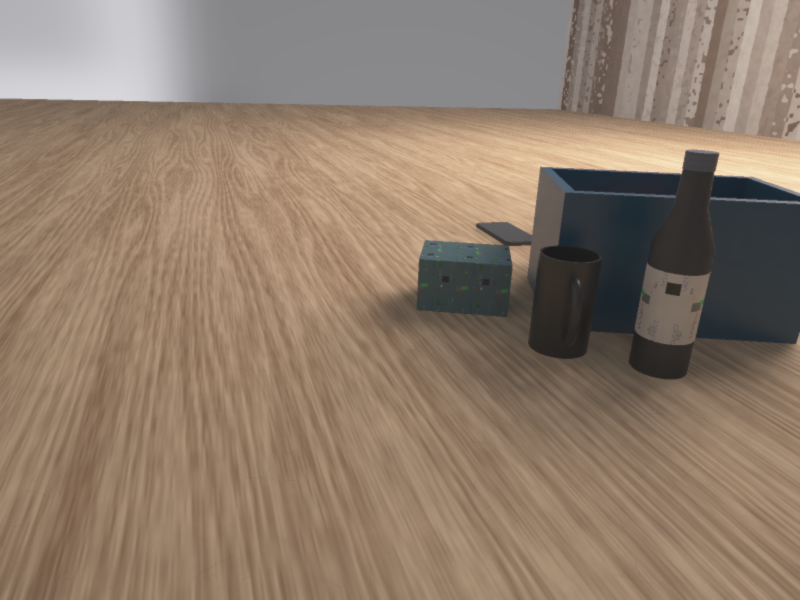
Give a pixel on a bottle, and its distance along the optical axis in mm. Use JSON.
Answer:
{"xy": [677, 275], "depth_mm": 596}

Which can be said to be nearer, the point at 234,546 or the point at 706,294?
the point at 234,546

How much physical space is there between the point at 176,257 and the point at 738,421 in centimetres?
80.7

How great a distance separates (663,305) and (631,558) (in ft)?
0.96

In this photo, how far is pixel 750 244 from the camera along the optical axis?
0.69 metres

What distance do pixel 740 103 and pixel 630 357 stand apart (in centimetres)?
385.1

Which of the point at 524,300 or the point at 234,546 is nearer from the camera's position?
the point at 234,546

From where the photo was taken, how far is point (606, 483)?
1.535 ft

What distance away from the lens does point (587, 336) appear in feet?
2.21

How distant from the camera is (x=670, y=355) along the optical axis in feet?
2.05

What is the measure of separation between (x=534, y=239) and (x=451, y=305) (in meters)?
0.19

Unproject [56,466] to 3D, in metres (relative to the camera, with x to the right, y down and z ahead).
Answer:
(-0.264, 0.128, 0.463)

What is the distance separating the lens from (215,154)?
81.50 inches

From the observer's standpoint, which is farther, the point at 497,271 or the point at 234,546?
the point at 497,271

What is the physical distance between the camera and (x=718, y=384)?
2.060 feet

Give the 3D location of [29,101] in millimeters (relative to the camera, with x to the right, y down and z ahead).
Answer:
(-2544, -1363, 4140)

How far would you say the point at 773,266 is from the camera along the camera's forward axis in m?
0.70

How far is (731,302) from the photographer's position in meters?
0.72

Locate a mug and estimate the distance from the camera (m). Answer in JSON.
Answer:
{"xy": [559, 298], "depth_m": 0.649}
